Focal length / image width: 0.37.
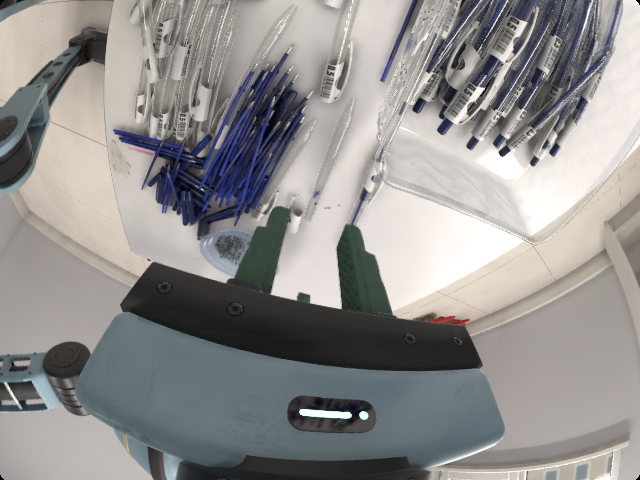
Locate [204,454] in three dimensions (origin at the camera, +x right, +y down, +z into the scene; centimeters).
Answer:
(-2.0, 3.7, 2.6)

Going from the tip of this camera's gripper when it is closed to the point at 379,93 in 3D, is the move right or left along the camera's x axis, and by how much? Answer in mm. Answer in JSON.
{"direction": "right", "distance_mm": 45}

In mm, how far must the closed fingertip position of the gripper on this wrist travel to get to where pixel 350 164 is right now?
75

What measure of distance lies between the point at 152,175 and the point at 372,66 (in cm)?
24.6

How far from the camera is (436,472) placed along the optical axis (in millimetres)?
942

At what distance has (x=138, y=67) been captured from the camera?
0.12 metres

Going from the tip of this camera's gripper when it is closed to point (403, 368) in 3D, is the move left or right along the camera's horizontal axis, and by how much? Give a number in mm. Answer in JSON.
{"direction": "right", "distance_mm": 26}

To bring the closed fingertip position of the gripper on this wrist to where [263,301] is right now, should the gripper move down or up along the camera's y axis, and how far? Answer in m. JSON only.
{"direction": "down", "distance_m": 0.024}

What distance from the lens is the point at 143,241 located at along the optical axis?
334mm

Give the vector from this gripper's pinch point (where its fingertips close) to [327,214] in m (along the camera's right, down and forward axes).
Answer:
(0.011, -0.019, 0.090)

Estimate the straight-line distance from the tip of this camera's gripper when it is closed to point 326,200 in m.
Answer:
0.08

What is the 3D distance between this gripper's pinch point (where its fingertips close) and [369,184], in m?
0.07

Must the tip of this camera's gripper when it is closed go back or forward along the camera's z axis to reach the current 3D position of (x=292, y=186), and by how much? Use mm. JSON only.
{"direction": "forward", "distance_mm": 66}

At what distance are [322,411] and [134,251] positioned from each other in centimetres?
49.1

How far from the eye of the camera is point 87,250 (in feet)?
4.04

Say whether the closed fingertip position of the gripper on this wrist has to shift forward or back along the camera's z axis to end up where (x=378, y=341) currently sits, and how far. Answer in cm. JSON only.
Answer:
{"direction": "back", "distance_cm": 9.2}

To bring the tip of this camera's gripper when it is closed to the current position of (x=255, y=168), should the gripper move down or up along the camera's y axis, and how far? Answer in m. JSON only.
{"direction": "up", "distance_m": 0.055}

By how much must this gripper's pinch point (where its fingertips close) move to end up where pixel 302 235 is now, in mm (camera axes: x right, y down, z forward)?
(-16, 2, 121)

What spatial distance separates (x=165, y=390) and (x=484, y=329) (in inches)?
67.34

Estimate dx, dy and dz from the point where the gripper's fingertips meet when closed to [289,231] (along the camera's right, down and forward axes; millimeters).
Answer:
(-29, -2, 101)
